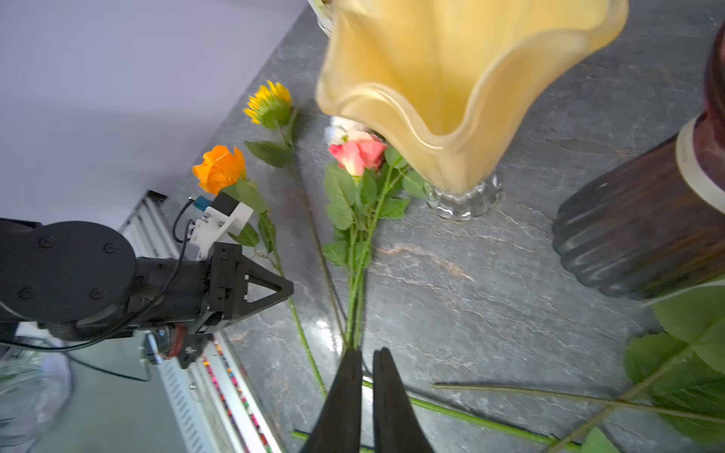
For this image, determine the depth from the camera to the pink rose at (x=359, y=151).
12.6 inches
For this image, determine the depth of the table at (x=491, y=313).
10.8 inches
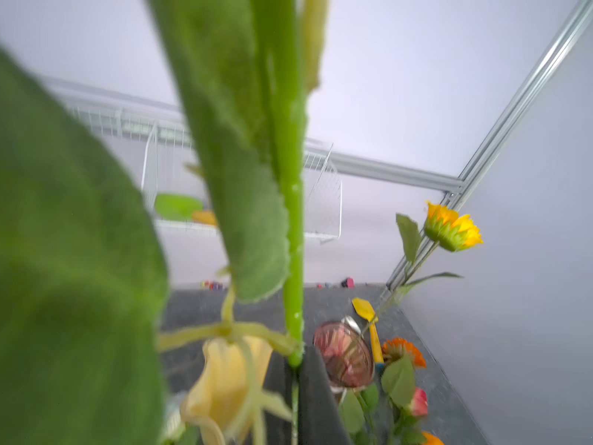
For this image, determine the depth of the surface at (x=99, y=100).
15.9 inches
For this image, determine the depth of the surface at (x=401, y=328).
30.2 inches
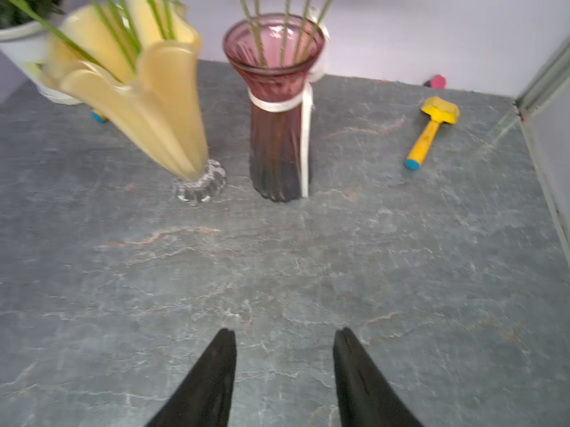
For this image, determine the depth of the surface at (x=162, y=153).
11.8 inches
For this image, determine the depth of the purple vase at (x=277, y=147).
11.9 inches
